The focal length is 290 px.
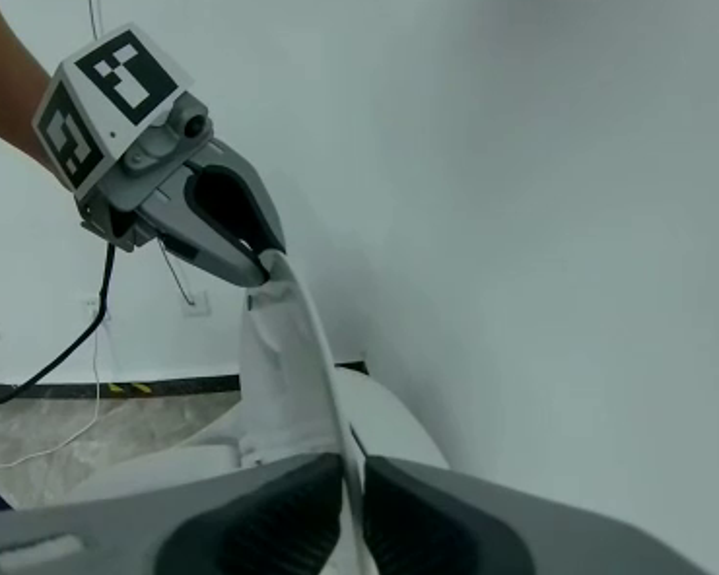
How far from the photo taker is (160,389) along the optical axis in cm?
95.4

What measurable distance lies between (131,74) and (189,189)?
86mm

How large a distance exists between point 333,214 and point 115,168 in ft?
2.296

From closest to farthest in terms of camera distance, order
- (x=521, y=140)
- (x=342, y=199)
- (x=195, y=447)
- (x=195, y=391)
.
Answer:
1. (x=521, y=140)
2. (x=195, y=447)
3. (x=342, y=199)
4. (x=195, y=391)

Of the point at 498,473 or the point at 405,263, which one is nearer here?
the point at 498,473

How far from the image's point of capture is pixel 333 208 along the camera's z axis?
2.695 feet

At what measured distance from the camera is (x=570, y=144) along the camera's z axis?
0.300 metres

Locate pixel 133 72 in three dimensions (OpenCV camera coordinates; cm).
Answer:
(-13.8, -13.6, 13.3)

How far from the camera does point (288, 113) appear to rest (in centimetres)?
66.2

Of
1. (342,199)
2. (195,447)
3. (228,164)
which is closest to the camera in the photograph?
(228,164)

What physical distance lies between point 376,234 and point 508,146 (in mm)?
526

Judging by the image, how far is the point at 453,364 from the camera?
566 millimetres

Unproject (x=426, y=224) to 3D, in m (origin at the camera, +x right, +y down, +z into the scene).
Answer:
(0.153, -0.146, 0.663)

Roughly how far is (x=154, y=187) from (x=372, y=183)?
703mm

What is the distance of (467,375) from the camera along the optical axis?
523 millimetres

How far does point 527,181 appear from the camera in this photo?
375mm

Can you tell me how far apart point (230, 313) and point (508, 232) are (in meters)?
0.827

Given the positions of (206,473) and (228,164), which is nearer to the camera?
(228,164)

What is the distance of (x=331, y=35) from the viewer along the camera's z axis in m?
0.590

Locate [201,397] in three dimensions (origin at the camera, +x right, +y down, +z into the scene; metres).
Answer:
(-0.613, 0.419, 1.004)

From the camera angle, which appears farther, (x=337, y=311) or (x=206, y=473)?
(x=337, y=311)

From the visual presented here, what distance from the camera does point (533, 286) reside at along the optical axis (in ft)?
1.233

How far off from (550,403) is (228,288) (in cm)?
85.8
